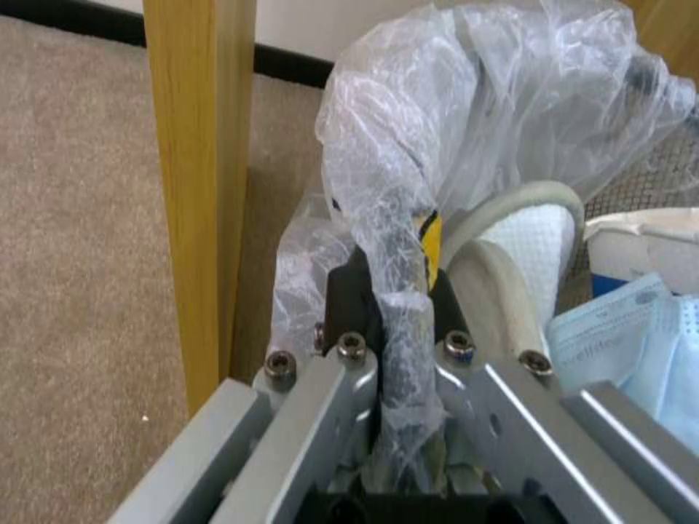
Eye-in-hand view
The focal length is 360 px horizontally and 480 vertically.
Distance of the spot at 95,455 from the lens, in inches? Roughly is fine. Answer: Looks like 13 inches.
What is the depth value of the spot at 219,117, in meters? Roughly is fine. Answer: Estimated at 0.16 meters.
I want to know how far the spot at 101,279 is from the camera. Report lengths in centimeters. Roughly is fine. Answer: The depth is 41 centimeters.
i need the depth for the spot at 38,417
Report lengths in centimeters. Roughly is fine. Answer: Close to 33 centimeters.
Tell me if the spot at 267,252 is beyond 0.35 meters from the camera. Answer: Yes
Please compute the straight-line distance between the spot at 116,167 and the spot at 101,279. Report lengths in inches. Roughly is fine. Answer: About 6 inches, straight-line.
